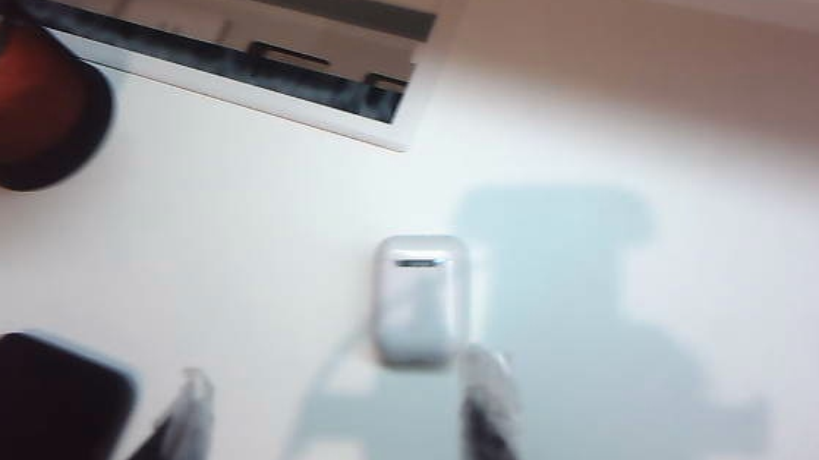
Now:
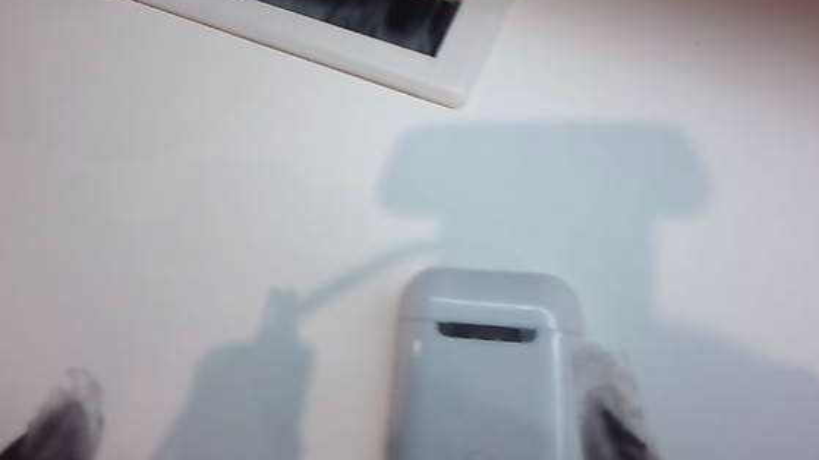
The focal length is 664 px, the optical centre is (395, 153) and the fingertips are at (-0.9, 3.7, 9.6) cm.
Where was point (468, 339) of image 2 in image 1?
[409, 267]
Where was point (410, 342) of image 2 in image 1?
[380, 271]
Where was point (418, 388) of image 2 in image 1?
[384, 292]
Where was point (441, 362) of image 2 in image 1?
[395, 279]
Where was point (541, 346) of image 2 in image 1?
[444, 268]
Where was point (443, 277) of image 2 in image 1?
[397, 239]
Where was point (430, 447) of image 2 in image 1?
[390, 319]
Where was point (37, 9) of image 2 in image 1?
[151, 105]
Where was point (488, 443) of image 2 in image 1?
[418, 315]
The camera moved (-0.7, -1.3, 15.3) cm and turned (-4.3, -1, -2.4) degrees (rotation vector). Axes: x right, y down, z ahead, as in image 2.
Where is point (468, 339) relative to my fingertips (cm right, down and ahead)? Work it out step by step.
In image 1: (409, 267)
Lens distortion: small
With the camera's turn undone = (409, 267) rotated by (4.3, 1, 2.4) degrees = (417, 217)
Shift in y = 217 − 339 = -122 px
Pixels from centre = 217 − 153 = 64 px
Depth = (focal length × move down − pixels from centre × move ahead) ÷ shift = (664 × (-1.3) − 64 × 15.3) ÷ (-122) = (-863.2 − 979.2) ÷ (-122) = -1842.4 ÷ (-122) = 15.1 cm
Right of the camera = (x − centre x) × depth ÷ focal length = (468 − 395) × 15.1 ÷ 664 = 1.7 cm
Down from the camera = (y − centre y) × depth ÷ focal length = (339 − 153) × 15.1 ÷ 664 = 4.2 cm
From the fingertips = (right, down, depth) − fingertips = (1.7, 4.2, 15.1) − (-0.9, 3.7, 9.6) = (2.6, 0.5, 5.5) cm
Between the fingers? no
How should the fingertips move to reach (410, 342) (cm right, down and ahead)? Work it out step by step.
In image 1: (380, 271)
Lens distortion: small
With the camera's turn undone = (380, 271) rotated by (4.3, 1, 2.4) degrees = (388, 220)
Shift in y = 220 − 342 = -122 px
Pixels from centre = 220 − 153 = 67 px
Depth = (focal length × move down − pixels from centre × move ahead) ÷ shift = (664 × (-1.3) − 67 × 15.3) ÷ (-122) = (-863.2 − 1025.1) ÷ (-122) = -1888.3 ÷ (-122) = 15.5 cm
Right of the camera = (x − centre x) × depth ÷ focal length = (410 − 395) × 15.5 ÷ 664 = 0.4 cm
Down from the camera = (y − centre y) × depth ÷ focal length = (342 − 153) × 15.5 ÷ 664 = 4.4 cm
From the fingertips = (right, down, depth) − fingertips = (0.4, 4.4, 15.5) − (-0.9, 3.7, 9.6) = (1.3, 0.7, 5.9) cm
Between the fingers? no
